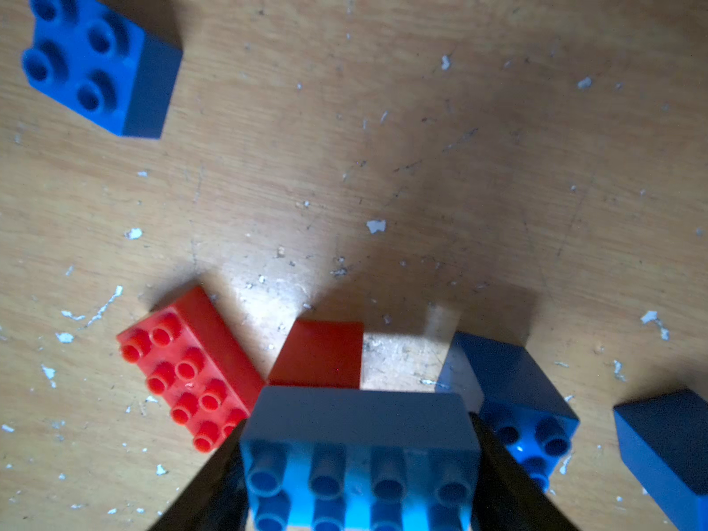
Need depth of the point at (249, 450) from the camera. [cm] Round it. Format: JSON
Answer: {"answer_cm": 7}
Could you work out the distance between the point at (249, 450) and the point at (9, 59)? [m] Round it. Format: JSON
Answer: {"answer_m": 0.16}
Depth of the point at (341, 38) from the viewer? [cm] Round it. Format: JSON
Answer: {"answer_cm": 10}
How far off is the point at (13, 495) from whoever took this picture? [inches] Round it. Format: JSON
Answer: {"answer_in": 7}
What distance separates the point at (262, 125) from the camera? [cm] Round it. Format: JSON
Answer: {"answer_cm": 11}
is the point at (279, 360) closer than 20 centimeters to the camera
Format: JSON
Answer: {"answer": true}
